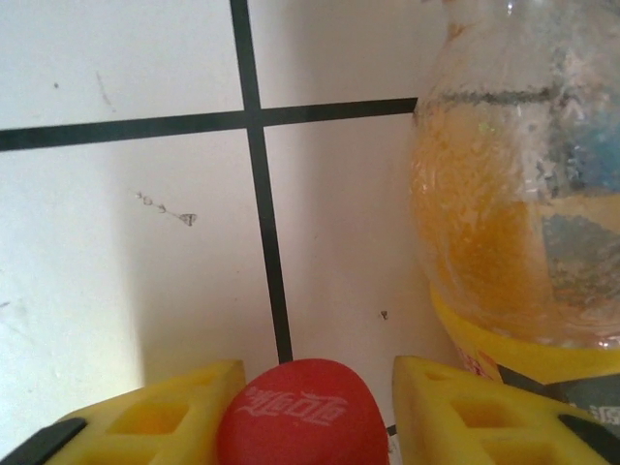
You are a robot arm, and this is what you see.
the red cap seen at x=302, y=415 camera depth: 3.1 inches
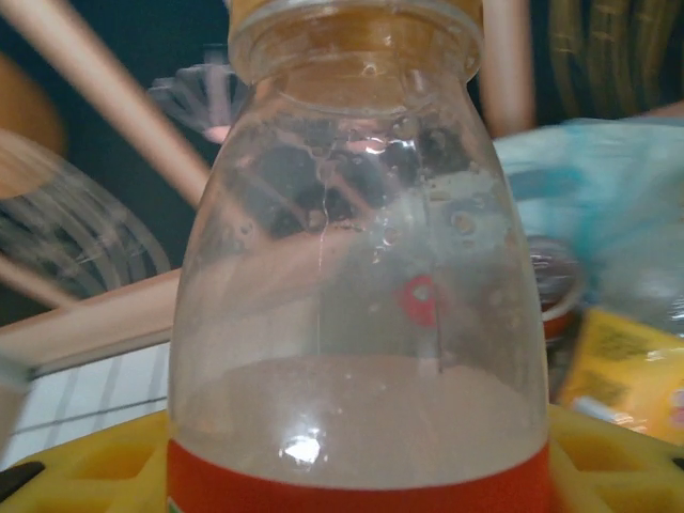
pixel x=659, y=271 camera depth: 9.2 inches
